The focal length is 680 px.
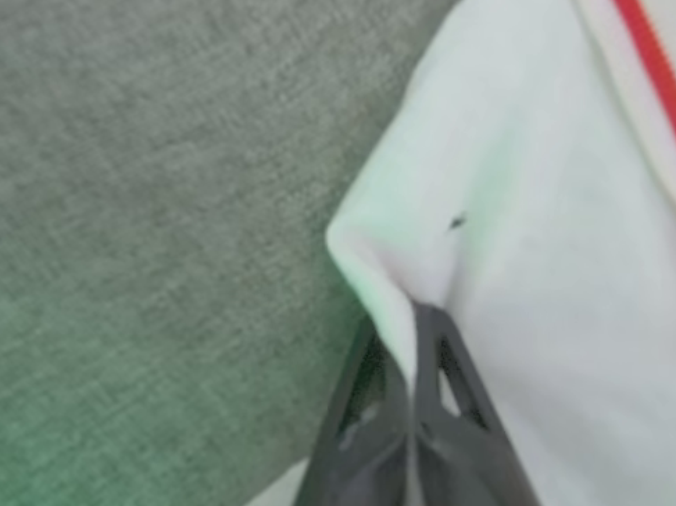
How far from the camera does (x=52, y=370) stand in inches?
3.48

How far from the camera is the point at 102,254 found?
8.8cm

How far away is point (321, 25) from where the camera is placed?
0.090 metres

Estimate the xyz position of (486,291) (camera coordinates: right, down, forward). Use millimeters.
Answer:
(20, 5, 92)

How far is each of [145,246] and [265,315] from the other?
17 millimetres

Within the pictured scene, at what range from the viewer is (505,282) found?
0.092 metres

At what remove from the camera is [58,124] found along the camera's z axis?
8.6 cm

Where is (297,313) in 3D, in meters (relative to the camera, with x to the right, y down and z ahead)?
(-0.005, 0.008, 0.092)

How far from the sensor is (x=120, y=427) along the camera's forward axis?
0.090 metres

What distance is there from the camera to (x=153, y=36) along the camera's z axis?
8.7cm

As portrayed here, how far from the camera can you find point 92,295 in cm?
8.8

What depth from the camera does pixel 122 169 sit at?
0.088 meters

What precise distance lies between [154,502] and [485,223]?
56 mm

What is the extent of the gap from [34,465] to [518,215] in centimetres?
6.9

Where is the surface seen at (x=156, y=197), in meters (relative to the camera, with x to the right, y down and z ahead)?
(-0.023, -0.007, 0.089)

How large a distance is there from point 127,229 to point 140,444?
2.7 centimetres
